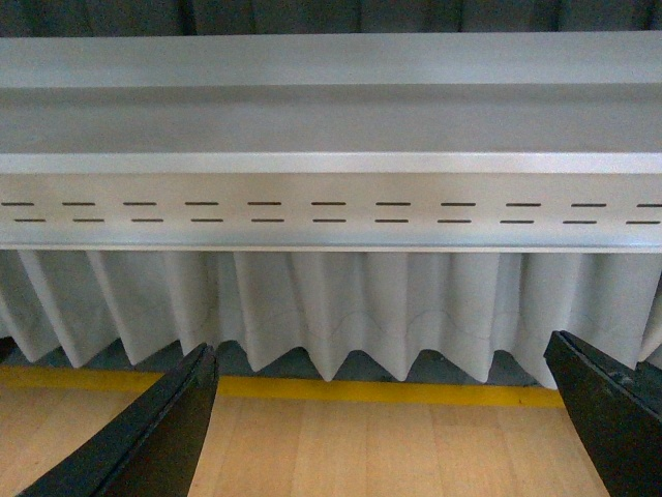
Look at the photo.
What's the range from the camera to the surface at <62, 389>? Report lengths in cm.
76.4cm

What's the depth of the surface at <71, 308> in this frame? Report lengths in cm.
82.6cm

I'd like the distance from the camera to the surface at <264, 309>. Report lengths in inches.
30.6in

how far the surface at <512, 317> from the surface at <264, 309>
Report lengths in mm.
480mm

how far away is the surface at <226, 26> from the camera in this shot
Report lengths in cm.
56.1cm

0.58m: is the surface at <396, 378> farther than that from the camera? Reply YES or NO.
YES

